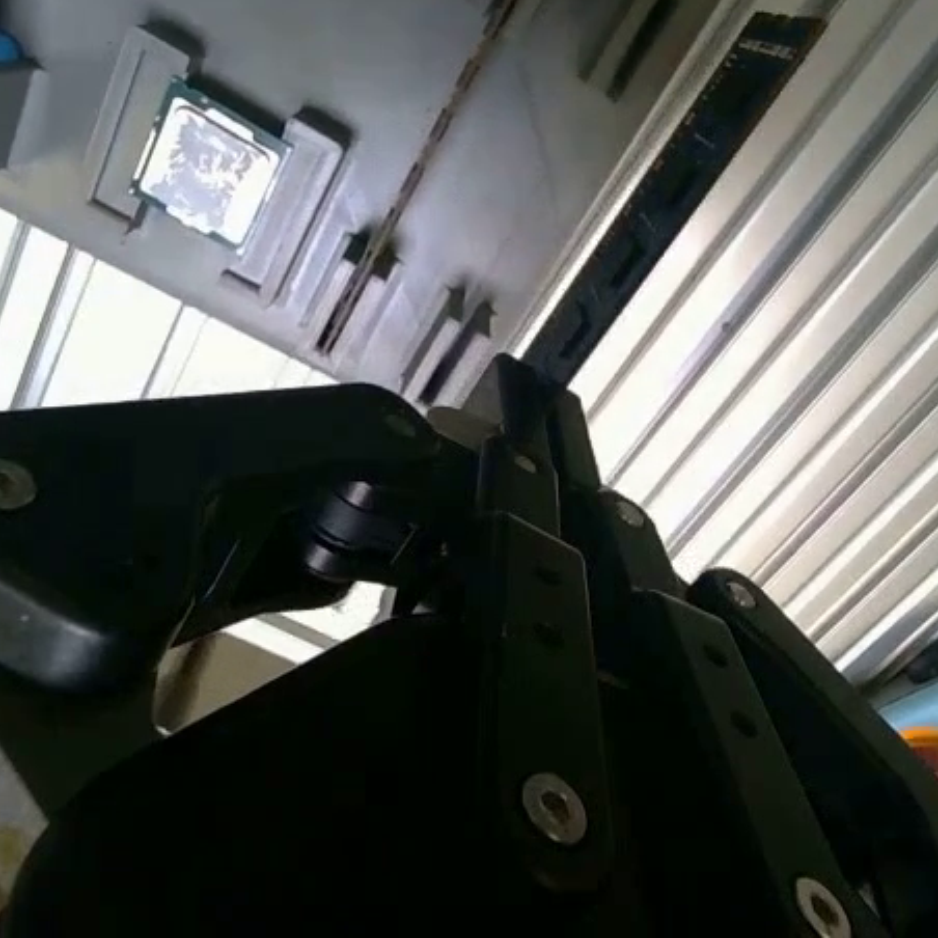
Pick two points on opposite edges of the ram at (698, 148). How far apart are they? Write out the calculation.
Actual size ≈ 7.1 cm
Edge pixels: (541, 369), (792, 18)
Size in the image = √((792 - 541)² + (369 - 18)²) = 432 px
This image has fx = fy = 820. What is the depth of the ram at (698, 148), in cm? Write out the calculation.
Depth = focal length × actual size / size in the image = 820 × 7.1 / 432 = 13.5 cm
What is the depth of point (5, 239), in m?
0.266
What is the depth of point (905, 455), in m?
0.303
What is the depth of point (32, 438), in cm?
7.8
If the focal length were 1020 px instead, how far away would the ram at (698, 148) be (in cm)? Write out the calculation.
Depth = focal length × actual size / size in the image = 1020 × 7.1 / 432 = 16.8 cm
